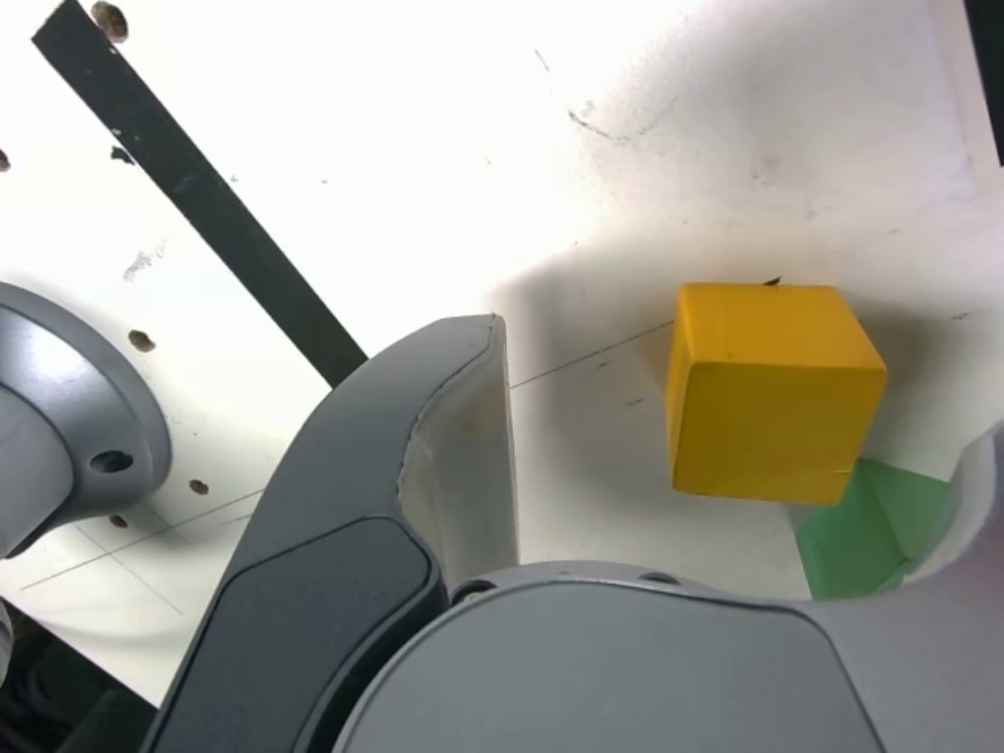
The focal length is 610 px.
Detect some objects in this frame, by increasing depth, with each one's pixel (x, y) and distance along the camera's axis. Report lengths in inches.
1. yellow cube: [774, 392]; 5.1 in
2. green block: [887, 516]; 6.6 in

